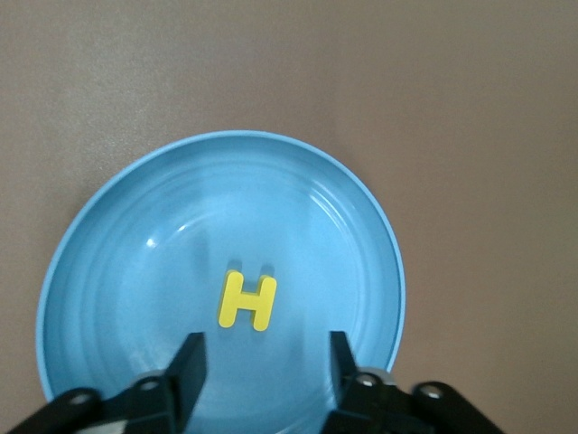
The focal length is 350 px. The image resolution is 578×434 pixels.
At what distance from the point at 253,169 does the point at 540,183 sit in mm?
253

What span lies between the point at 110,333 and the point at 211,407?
0.07m

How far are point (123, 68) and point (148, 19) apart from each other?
30 mm

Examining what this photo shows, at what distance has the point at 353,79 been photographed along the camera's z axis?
230 mm

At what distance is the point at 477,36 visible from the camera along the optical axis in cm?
26.4

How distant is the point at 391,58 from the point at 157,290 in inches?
8.33

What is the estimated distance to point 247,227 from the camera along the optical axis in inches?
8.01

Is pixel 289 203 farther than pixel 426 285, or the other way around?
pixel 426 285

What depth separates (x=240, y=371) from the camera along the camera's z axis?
205 millimetres

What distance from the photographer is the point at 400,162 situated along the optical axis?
0.24m

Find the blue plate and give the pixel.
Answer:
(109, 235)

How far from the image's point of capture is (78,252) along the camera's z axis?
0.16 metres

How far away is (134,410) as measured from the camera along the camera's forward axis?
0.10 meters

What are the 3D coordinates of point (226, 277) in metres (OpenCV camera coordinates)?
(-0.037, 0.033, 0.198)

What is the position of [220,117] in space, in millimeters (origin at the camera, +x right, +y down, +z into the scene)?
(-40, -58, 202)

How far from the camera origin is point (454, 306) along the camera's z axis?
267 millimetres

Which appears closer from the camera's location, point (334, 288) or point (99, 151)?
point (99, 151)

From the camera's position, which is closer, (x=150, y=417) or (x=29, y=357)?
(x=150, y=417)
